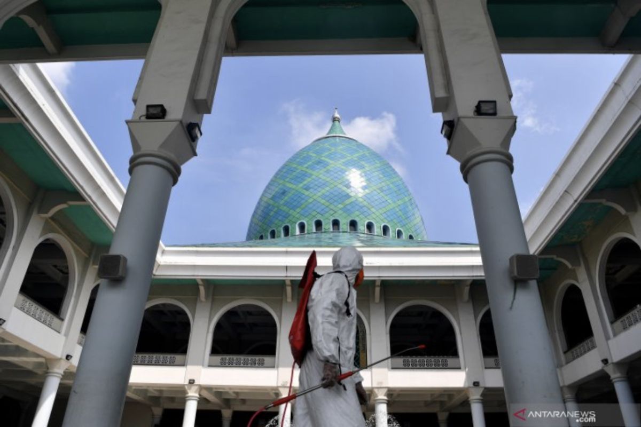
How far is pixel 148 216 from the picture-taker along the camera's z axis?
382 centimetres

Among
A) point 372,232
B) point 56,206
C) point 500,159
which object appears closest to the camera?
point 500,159

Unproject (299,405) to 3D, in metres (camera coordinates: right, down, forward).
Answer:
(-0.12, 1.12, 2.84)

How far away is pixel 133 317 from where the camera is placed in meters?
3.51

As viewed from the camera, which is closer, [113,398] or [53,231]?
[113,398]

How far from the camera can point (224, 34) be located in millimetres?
5086

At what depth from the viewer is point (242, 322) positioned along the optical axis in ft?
55.5

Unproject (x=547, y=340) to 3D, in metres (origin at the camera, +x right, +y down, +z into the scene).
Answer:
(1.51, 0.84, 3.23)

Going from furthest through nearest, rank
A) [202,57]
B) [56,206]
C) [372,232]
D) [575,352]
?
[372,232] > [575,352] > [56,206] > [202,57]

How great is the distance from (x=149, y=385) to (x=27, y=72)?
26.7 feet

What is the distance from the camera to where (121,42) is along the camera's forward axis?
605cm

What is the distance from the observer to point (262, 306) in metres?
13.3

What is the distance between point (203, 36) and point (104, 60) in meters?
2.04

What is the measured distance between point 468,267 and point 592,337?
3.12m

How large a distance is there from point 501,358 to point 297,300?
10262mm

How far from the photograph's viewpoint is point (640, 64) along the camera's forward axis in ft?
23.7

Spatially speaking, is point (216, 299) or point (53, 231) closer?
point (53, 231)

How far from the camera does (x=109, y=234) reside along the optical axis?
11547 mm

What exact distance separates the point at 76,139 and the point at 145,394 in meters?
8.50

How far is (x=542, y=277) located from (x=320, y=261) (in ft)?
19.9

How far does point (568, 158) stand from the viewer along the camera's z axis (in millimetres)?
9547

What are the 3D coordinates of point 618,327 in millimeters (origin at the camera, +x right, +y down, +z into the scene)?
(6269, 2412, 10258)

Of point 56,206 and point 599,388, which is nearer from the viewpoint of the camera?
point 56,206
